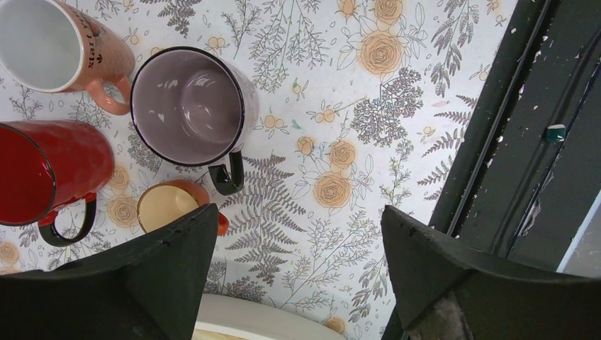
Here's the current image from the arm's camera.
where is the lilac mug at (195, 99) relative to the red mug at (57, 163) in camera left/right, up/down, forward/back terms? (in millimetres)
Answer: 95 millimeters right, 67 millimeters up, 61 millimeters forward.
Would a person carrying the orange cup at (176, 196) over to the red mug at (57, 163) have to move it toward the right or the left side of the photo?
Answer: Left.
To get the lilac mug at (195, 99) to the orange cup, which way does it have to go in the frame: down or up?
Answer: Down.
